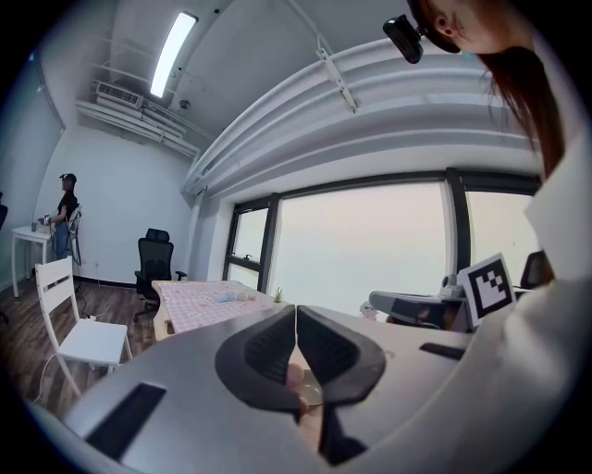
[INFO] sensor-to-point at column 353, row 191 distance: 1166 mm
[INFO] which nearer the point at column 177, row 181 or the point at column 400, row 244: The point at column 400, row 244
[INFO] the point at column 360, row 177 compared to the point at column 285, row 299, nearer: The point at column 360, row 177
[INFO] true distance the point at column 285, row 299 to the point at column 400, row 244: 1197 mm
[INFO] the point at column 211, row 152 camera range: 1208 mm
